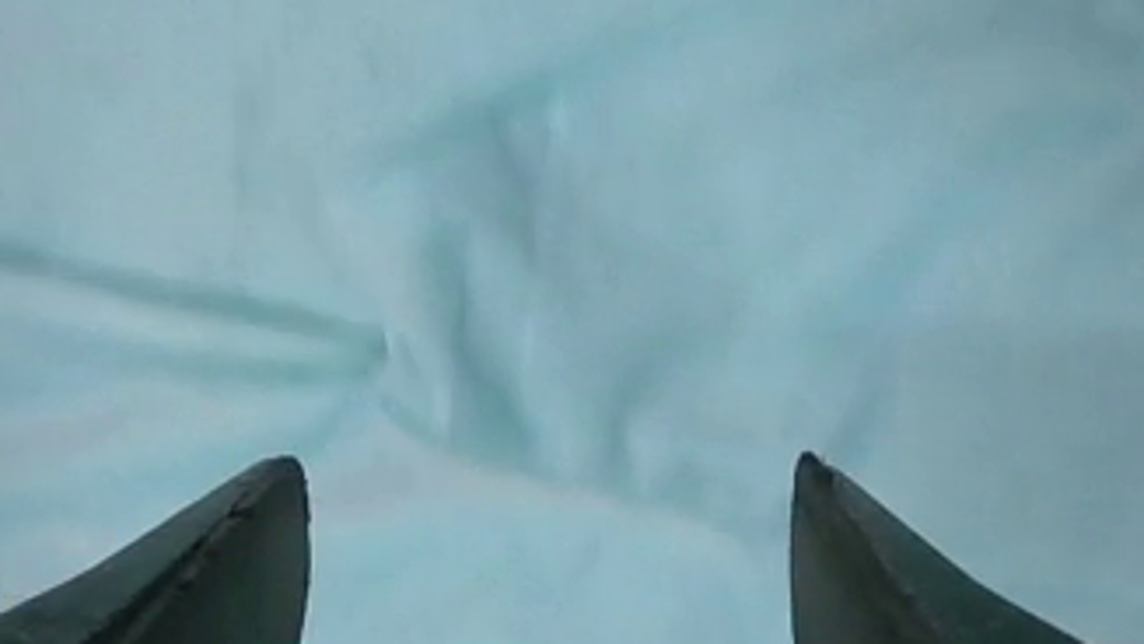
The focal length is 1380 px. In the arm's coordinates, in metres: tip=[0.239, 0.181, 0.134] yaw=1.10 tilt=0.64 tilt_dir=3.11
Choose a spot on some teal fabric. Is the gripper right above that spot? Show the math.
Teal fabric: at (544, 15)
Where the gripper would land: (768, 231)
Gap right in the image ≈ -0.045 m
Gap up in the image ≈ 0.040 m
Image right, in the arm's axes = (cos(yaw), sin(yaw)) = (cos(1.10), sin(1.10)) = (0.454, 0.891)
Image up, in the arm's axes = (-sin(yaw), cos(yaw)) = (-0.891, 0.454)
Move = gap right × image right + gap up × image up = -0.045 × (0.454, 0.891) + 0.040 × (-0.891, 0.454) = (-0.056, -0.022) m
Target = tip + move = (0.239, 0.181) + (-0.056, -0.022) = (0.183, 0.159) m
Length of the move = √((-0.056)² + (-0.022)²) = 0.060 m
Lined up (within 0.02 m)? 0.060 ≥ 0.02, so no
